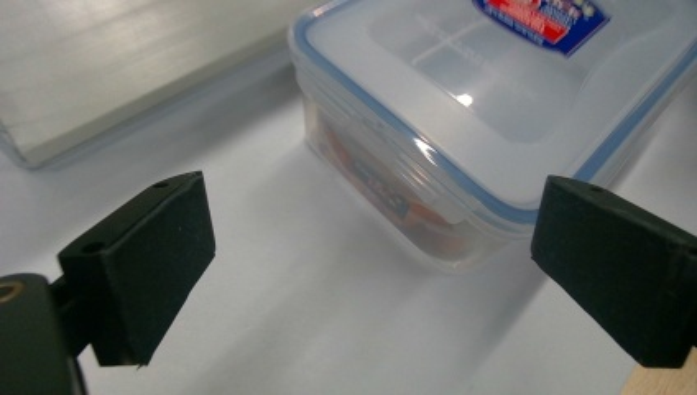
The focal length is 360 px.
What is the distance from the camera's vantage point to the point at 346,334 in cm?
14.8

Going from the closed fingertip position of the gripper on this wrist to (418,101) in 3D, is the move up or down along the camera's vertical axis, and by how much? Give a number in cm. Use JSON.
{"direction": "up", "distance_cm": 3.5}

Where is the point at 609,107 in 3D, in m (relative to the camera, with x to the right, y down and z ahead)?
(0.097, -0.034, 0.132)

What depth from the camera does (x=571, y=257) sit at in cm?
8.0

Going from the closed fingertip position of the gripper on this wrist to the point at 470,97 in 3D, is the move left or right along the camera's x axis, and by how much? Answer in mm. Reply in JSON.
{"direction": "right", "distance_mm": 34}

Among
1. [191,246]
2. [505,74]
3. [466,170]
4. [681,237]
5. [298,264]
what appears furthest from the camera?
[298,264]

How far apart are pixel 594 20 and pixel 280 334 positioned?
0.19 m

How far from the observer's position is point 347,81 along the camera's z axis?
0.404ft

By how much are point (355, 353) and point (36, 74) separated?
0.694ft

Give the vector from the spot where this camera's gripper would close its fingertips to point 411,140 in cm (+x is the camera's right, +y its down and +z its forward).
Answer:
(1.0, -2.0, 0.2)

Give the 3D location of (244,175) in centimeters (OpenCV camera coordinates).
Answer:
(-5.3, -1.1, 18.2)

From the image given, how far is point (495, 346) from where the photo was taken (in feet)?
0.50

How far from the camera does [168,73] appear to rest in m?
0.19

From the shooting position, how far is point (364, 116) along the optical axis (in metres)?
0.12

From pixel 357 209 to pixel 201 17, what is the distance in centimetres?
15.5

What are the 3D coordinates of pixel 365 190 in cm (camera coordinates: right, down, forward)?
(0.9, -0.4, 18.0)

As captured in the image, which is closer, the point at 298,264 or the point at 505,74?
the point at 505,74

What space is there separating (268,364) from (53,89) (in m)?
0.17

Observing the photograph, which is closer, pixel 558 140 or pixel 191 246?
pixel 191 246

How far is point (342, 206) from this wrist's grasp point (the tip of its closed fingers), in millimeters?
68

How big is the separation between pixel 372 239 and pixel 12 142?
0.17m

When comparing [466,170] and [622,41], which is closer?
[466,170]

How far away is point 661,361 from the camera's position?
65 mm

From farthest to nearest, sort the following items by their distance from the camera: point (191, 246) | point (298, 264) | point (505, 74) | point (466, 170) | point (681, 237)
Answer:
point (298, 264)
point (505, 74)
point (466, 170)
point (191, 246)
point (681, 237)

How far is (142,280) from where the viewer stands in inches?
2.69

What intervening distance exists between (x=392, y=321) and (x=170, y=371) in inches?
3.54

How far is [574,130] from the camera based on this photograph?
125mm
